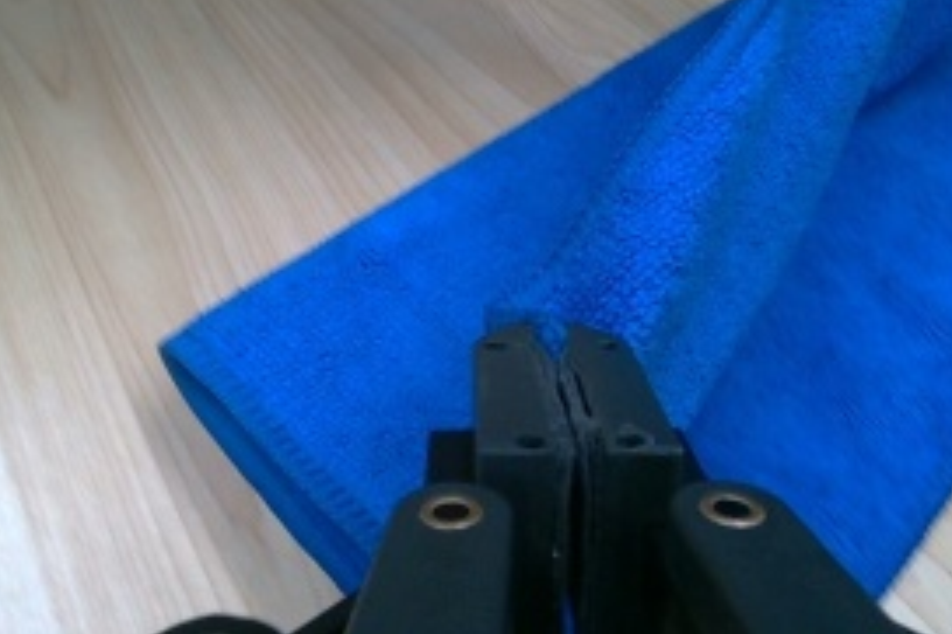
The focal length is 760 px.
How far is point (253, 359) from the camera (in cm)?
17.4
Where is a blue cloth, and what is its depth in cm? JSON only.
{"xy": [922, 141], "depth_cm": 24.4}
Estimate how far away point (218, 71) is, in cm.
22.9
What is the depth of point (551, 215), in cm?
21.0
